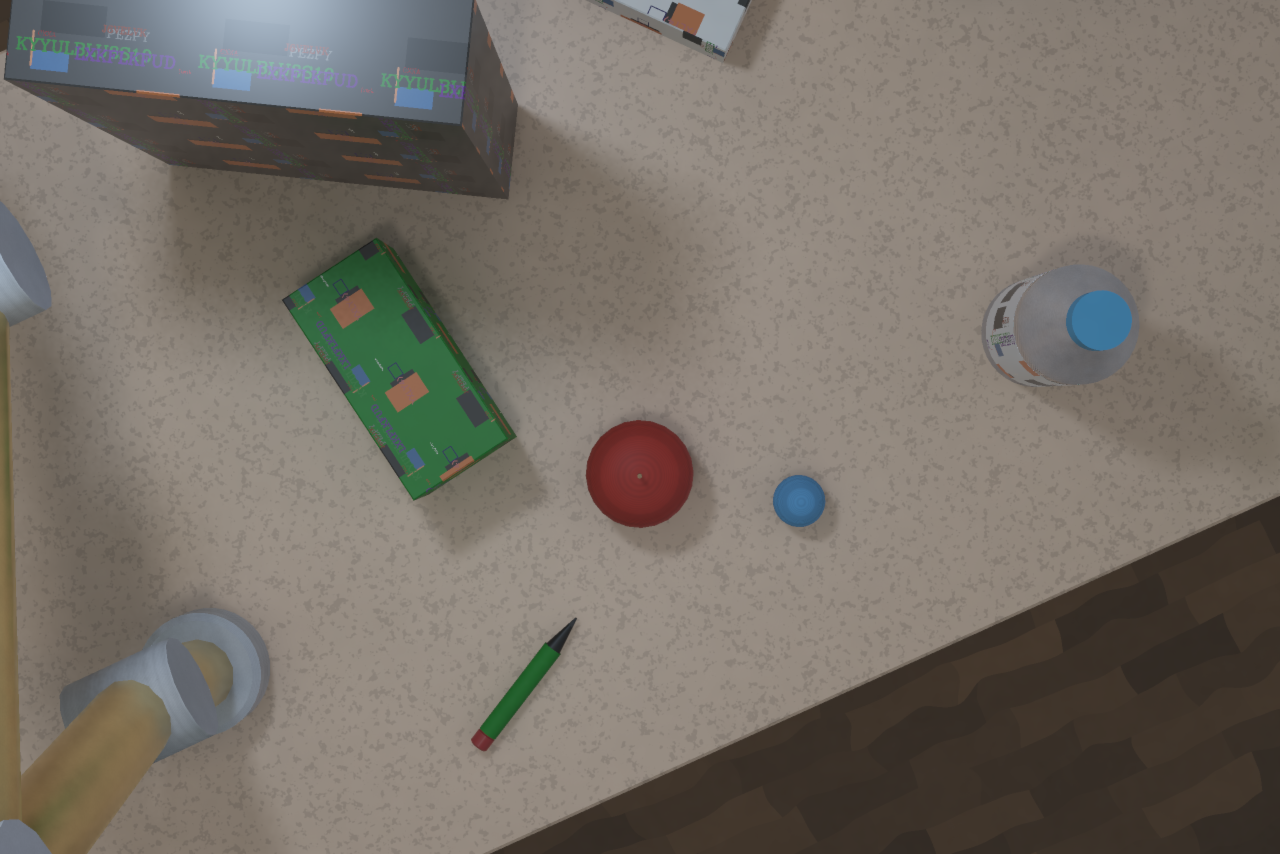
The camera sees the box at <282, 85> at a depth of 80.6cm.
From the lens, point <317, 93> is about 80.6cm away.
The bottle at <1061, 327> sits 95.6cm from the camera.
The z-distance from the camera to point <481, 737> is 108.4cm.
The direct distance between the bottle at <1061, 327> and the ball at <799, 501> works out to 18.9cm.
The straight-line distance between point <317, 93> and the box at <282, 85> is 1.5cm.
